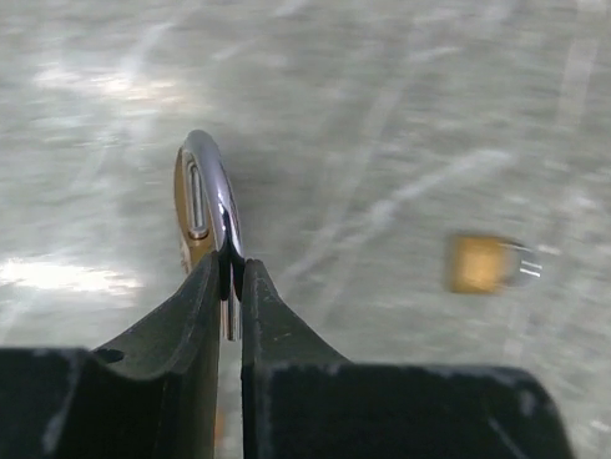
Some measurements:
### The curved silver steel shackle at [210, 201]: which way does the smaller brass padlock have to move to get there, right or left?
A. right B. left
B

### With fingers that open to 2 cm, is the smaller brass padlock too wide for the gripper to close around it?
A. Yes B. No
A

### i need to know: does the curved silver steel shackle go farther from the camera or closer to the camera when it's moved to the smaller brass padlock?
A. farther B. closer
A

